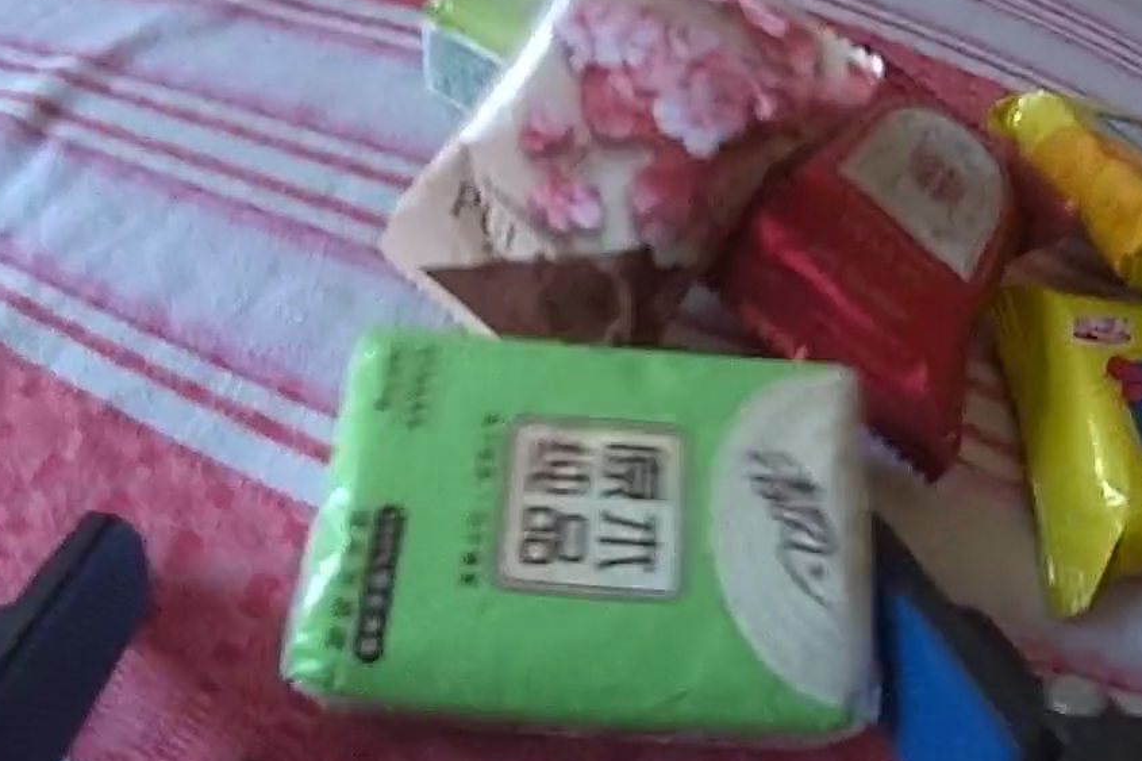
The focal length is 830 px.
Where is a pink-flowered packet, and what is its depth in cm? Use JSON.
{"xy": [664, 80], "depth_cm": 11.2}
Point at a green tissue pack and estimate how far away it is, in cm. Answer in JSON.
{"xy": [558, 537], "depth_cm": 9.0}
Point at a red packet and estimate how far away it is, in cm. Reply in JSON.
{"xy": [866, 262], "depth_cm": 11.9}
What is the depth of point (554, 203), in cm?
12.0
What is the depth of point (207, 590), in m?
0.111
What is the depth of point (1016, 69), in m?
0.196
